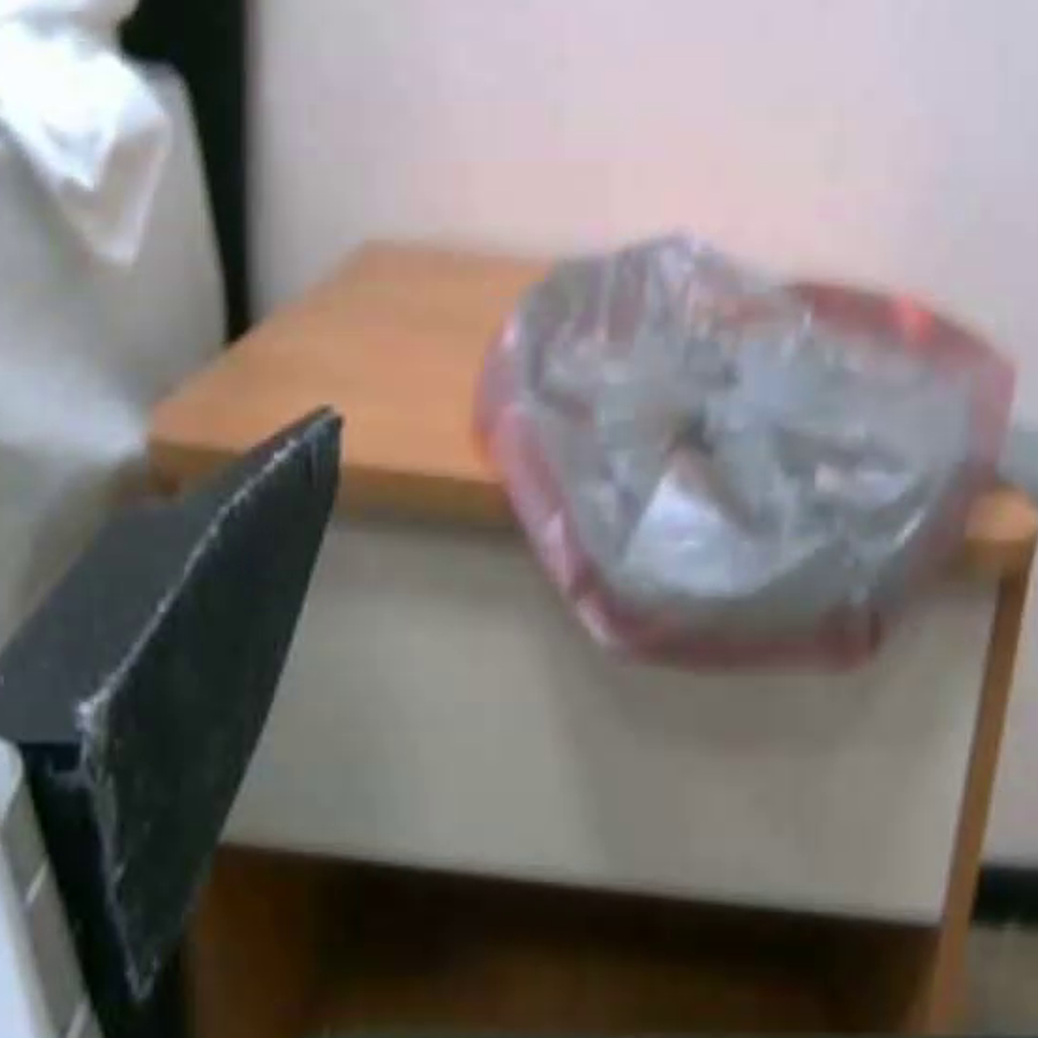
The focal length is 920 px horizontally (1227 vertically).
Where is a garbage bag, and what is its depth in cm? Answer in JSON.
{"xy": [744, 457], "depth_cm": 33.0}
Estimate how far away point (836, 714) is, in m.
0.41
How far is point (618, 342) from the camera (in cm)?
42.2
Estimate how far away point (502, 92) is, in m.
0.68
